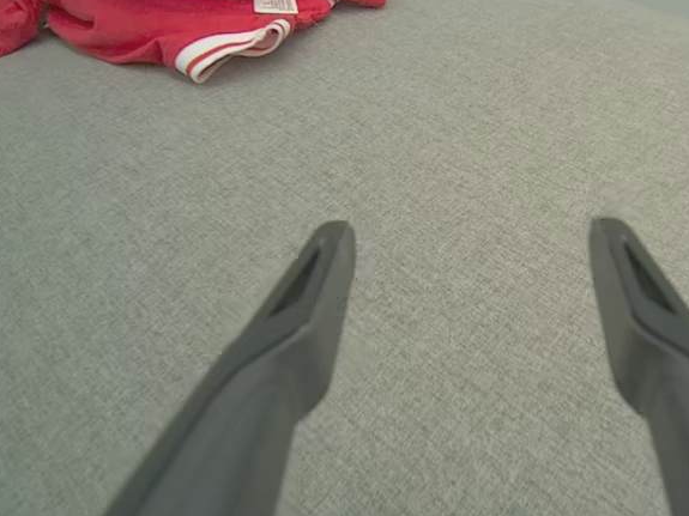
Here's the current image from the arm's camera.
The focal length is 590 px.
What distance separates the surface at (191, 487) from the camera? roughly 6.7 cm
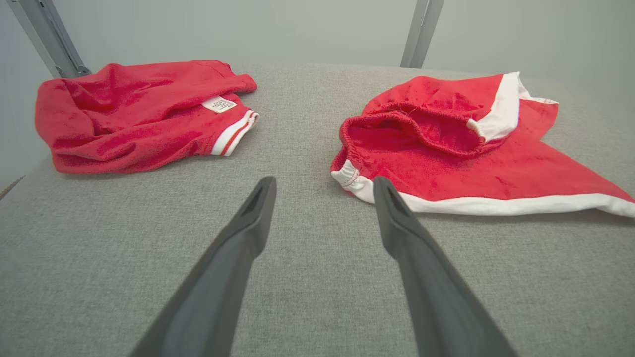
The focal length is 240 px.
What distance separates the surface at (117, 53) from the camera? roughly 68.3 cm
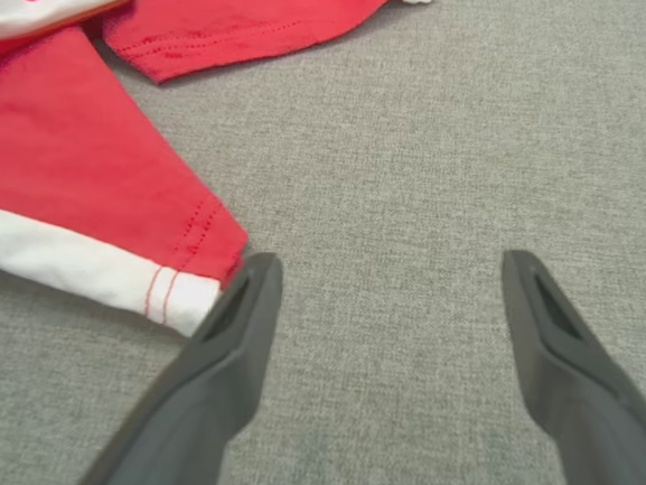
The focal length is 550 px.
What distance separates the surface at (361, 119) from the camera? roughly 21.3 cm
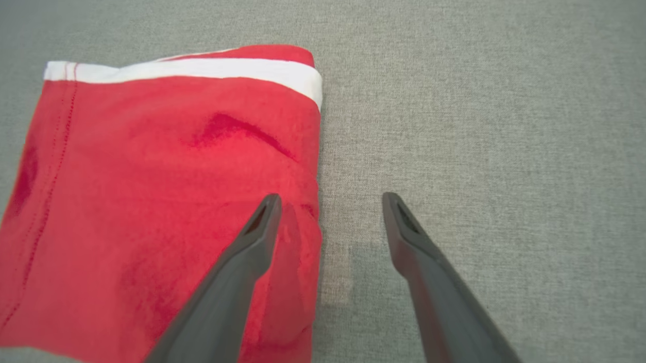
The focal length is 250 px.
What distance separates the surface at (548, 322) from the camera? roughly 12.5 cm
